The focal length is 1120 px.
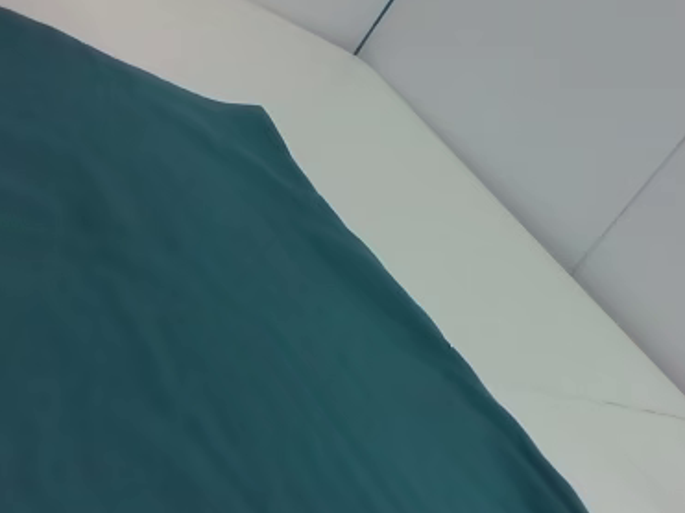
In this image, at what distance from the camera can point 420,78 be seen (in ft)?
4.01

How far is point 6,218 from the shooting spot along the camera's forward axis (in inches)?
18.94

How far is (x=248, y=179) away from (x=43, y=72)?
0.451 ft

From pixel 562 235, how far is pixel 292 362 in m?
0.60

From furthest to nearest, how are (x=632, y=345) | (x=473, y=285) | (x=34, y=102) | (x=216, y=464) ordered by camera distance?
(x=632, y=345), (x=473, y=285), (x=34, y=102), (x=216, y=464)

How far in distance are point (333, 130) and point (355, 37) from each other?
0.35 meters

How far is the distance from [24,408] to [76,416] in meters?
0.02

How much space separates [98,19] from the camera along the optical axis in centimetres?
79.0

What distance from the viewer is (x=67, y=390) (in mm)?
405

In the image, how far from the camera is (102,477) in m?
0.38

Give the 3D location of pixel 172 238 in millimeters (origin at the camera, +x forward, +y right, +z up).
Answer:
(567, -85, 9)

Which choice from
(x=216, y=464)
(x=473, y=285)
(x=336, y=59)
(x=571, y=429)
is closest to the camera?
(x=216, y=464)

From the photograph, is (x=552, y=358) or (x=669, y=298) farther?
(x=669, y=298)

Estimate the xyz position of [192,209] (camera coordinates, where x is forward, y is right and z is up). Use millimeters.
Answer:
(613, -81, 25)

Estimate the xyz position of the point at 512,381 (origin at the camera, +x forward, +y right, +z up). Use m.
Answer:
(0.712, 0.108, -0.080)

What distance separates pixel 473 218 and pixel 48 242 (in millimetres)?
564

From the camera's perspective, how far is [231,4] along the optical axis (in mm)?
1085

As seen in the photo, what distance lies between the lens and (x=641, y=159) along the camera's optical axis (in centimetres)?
103.4

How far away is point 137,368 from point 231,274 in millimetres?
135

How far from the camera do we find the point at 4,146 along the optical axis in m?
0.54

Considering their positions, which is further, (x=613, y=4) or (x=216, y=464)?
(x=613, y=4)

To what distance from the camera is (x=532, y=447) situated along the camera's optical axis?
0.61 meters
